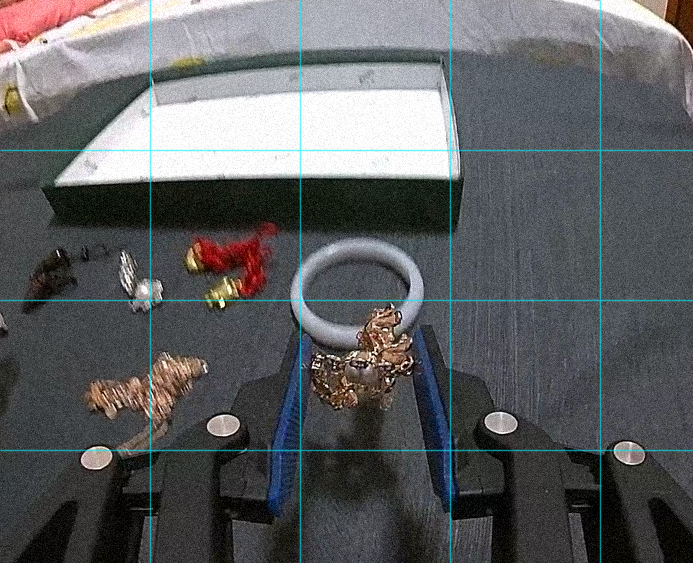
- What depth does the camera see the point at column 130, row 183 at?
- 266 mm
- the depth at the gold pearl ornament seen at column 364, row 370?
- 129 mm
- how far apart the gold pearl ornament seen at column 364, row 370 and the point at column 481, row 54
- 527 mm
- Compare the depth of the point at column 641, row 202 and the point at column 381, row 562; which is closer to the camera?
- the point at column 381, row 562
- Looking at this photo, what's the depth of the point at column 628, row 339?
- 186 mm
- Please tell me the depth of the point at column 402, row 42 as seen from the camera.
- 536 mm
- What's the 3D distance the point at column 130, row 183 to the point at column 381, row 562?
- 269 mm
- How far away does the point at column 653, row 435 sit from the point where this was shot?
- 150 mm
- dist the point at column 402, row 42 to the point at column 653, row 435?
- 566 mm
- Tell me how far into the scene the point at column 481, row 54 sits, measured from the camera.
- 501 mm
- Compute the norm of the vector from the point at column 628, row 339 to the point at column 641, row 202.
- 129 mm
